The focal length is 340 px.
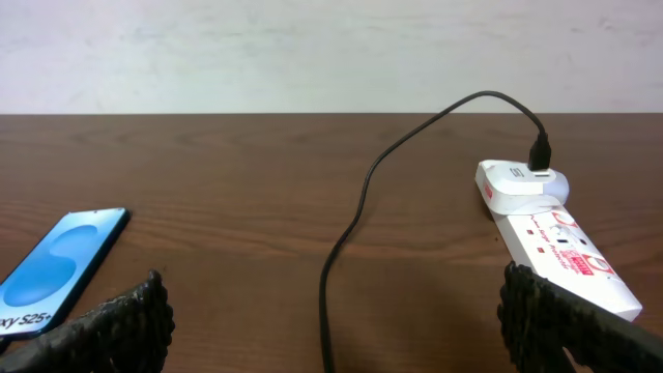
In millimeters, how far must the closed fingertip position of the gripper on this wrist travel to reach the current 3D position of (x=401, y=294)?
203

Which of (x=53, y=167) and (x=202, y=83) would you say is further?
(x=202, y=83)

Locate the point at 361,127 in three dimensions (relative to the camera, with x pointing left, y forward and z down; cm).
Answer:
(-5.4, 55.3, -9.4)

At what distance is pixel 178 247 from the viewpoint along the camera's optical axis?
343 millimetres

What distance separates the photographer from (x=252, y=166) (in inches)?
18.49

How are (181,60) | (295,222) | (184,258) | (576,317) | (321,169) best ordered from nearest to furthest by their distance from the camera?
(576,317) → (184,258) → (295,222) → (321,169) → (181,60)

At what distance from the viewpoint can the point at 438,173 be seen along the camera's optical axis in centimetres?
42.9

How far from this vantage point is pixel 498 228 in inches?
13.21

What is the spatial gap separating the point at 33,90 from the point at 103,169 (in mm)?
338

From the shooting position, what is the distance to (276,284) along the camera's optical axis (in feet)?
0.974

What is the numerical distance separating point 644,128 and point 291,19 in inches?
22.15

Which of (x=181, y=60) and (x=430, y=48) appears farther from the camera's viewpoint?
(x=181, y=60)

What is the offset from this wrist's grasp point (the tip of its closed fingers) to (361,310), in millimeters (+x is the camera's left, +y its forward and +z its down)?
(-26, 175, 66)

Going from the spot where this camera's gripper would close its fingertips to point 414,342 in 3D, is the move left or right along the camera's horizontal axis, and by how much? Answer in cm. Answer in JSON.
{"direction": "right", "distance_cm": 6.4}

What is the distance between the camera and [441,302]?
27.2 cm

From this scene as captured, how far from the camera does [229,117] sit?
0.622 m

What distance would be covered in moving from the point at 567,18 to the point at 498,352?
498 mm

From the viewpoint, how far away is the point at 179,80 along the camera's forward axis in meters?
0.606

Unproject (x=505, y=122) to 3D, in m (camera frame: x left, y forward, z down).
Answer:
(-0.287, 0.543, -0.101)

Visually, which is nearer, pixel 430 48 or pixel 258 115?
pixel 430 48

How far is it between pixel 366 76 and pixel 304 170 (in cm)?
22.0

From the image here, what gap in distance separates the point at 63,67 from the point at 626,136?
946 millimetres

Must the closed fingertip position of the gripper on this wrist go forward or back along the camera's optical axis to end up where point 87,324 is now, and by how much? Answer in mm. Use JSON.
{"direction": "back", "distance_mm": 26}

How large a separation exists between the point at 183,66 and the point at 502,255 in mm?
574

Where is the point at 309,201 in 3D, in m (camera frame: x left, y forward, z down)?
(0.022, 0.395, 0.019)

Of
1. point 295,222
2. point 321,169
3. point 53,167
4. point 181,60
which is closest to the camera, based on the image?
point 295,222

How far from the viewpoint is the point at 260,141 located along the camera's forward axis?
0.533m
